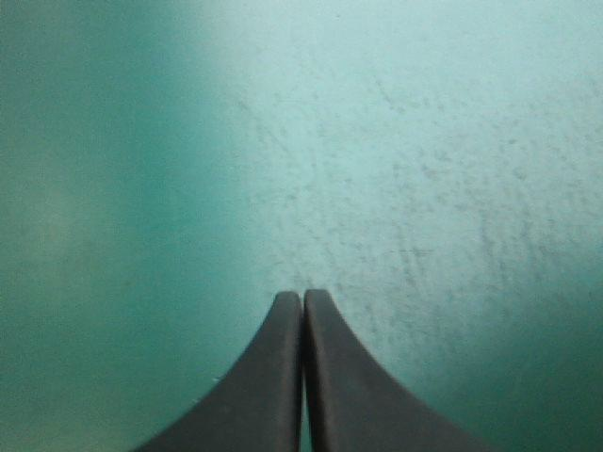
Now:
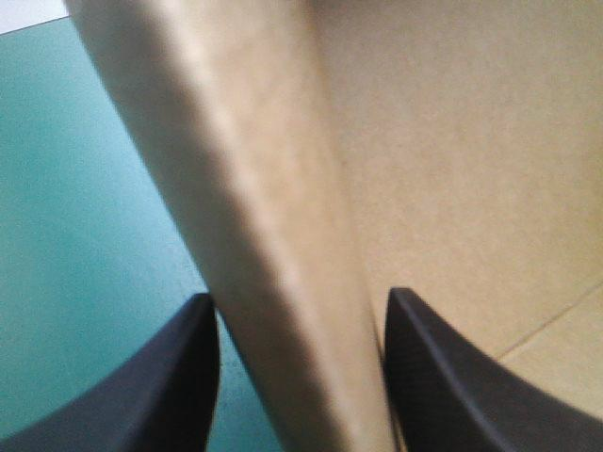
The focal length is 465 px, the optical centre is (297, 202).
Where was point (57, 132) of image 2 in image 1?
out of view
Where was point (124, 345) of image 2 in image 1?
[249, 205]
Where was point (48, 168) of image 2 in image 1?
[199, 18]
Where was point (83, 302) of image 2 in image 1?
[212, 153]
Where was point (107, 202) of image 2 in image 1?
[254, 61]
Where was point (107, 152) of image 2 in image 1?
[262, 12]
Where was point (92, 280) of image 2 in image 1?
[225, 133]
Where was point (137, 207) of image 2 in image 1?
[284, 71]
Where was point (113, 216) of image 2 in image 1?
[258, 75]
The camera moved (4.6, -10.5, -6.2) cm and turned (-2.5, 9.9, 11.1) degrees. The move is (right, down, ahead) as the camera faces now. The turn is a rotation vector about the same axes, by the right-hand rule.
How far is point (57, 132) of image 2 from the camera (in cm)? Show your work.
Same point in image 1: out of view, so can't triangulate
Depth by eye ≈ 41.0 cm
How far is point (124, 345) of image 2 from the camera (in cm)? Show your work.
Same point in image 1: (249, 205)
Lens distortion: small
Without the rotation = (249, 205) rotated by (2.5, -9.9, -11.1) degrees = (166, 202)
Parallax in y = 202 - 345 = -143 px
Pixels from centre = 202 - 202 = 0 px
Depth = (focal length · move down - pixels from centre · move ahead) / parallax = (465 · (-10.5) - 0 · (-6.2)) / (-143) = (-4882.5 - 0) / (-143) = -4882.5 / (-143) = 34.1 cm
